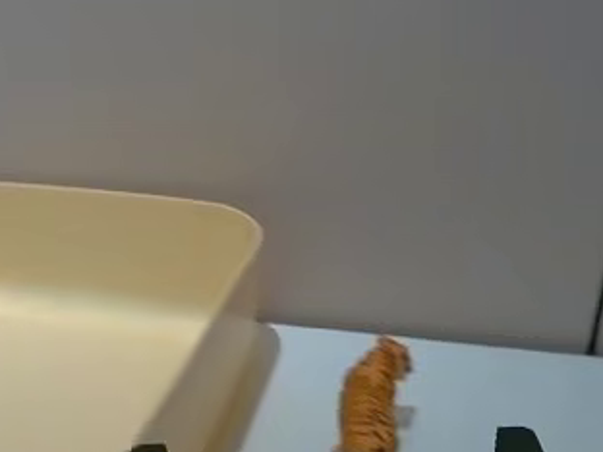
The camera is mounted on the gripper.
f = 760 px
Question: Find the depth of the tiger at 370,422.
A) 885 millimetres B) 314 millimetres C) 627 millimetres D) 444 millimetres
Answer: B)

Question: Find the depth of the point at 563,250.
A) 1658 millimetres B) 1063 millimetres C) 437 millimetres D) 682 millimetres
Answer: C)

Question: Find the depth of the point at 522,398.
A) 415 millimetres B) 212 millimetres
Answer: A)

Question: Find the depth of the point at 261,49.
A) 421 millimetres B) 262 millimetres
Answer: A)

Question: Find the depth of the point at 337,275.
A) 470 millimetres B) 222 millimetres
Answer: A)

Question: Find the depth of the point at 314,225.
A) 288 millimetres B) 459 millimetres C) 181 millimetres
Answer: B)

